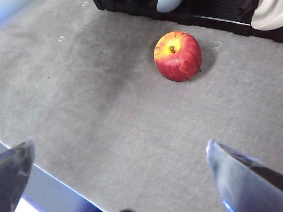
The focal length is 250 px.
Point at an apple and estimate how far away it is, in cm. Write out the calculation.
Location: (178, 56)
Edges: (177, 31), (177, 81)
Size in pixels = 81 - 31 = 50 px
Real size ≈ 7.5 cm
Depth = focal length * real size / size in pixels = 250 * 7.5 / 50 = 37.5 cm
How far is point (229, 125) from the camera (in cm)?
35.0
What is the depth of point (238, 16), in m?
0.407
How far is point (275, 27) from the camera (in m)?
0.332
